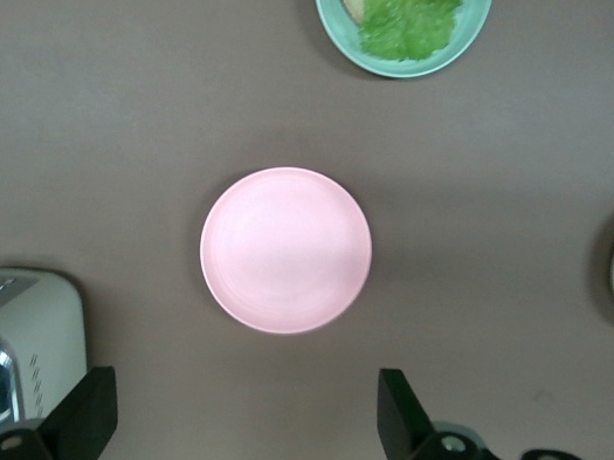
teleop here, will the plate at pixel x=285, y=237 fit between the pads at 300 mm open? Yes
